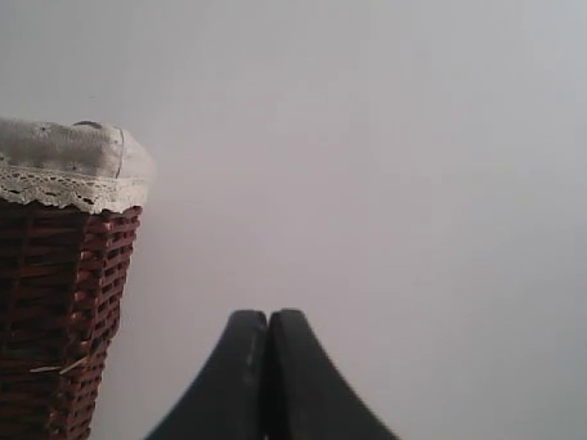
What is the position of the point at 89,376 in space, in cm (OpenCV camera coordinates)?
(-15.9, 12.1, 49.7)

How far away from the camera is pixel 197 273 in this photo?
0.657 metres

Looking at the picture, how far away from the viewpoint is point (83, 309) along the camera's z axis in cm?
43.9

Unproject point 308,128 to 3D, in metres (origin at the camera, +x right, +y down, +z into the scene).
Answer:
(0.015, -0.096, 0.655)

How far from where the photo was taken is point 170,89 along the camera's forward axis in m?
0.635

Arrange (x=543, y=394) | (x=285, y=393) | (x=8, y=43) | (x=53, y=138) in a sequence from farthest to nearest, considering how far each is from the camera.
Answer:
(x=543, y=394), (x=8, y=43), (x=53, y=138), (x=285, y=393)

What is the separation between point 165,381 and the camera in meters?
0.663

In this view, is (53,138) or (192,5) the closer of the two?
(53,138)

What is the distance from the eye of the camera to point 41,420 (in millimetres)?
435

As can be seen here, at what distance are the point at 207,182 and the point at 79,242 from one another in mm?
239

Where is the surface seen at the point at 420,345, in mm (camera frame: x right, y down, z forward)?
(133, 131, 686)

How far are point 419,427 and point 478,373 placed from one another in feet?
0.277

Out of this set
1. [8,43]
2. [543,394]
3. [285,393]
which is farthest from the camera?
[543,394]

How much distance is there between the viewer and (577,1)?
26.59 inches

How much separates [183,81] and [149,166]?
124 mm

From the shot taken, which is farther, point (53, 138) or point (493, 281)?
point (493, 281)

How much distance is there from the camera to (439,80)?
2.185ft

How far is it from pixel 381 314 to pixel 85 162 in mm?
378

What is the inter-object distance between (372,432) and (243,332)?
0.114ft

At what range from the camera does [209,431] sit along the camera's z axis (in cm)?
7.8

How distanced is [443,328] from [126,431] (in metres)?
0.345

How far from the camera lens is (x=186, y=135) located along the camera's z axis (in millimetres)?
642

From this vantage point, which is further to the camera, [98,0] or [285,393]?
[98,0]
